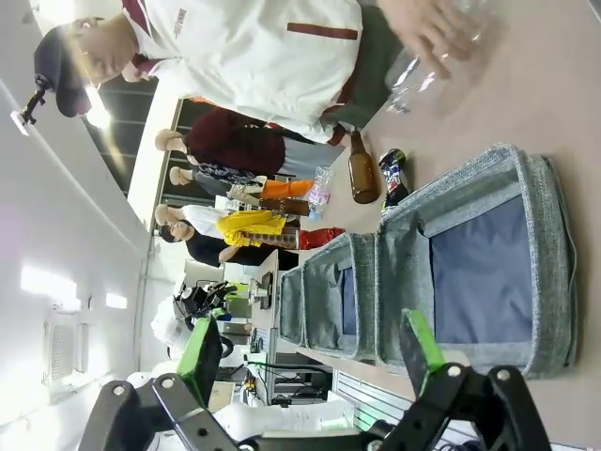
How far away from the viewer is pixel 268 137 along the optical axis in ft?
6.980

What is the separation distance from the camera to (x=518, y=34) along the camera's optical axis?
323mm

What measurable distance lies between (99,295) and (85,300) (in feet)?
1.306

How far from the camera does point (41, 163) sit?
2.033 metres

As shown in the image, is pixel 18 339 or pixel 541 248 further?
pixel 18 339

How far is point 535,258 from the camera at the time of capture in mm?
232

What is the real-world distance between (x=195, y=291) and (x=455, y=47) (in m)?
0.942

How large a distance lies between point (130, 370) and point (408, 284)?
16.948ft

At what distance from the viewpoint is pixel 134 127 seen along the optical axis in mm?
5503

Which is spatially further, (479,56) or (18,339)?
(18,339)

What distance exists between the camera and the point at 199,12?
0.560 m

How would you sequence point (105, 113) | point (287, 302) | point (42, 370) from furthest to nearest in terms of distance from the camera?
point (105, 113) > point (42, 370) > point (287, 302)

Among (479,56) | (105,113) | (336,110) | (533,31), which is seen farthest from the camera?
(105,113)

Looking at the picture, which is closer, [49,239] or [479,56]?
[479,56]

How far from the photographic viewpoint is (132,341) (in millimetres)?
4633

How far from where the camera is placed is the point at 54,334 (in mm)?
2297

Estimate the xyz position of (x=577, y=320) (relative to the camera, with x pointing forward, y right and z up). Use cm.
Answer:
(23.8, 26.2, -8.4)

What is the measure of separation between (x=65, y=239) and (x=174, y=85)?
103.34 inches

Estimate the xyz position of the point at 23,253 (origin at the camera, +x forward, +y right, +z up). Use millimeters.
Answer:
(1864, -2003, -149)

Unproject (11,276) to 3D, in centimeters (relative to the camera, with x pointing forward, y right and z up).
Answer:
(171.0, -198.3, -30.3)

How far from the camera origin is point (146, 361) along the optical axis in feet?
15.961

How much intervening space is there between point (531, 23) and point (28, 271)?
9.462 ft

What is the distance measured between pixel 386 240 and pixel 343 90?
0.413 meters
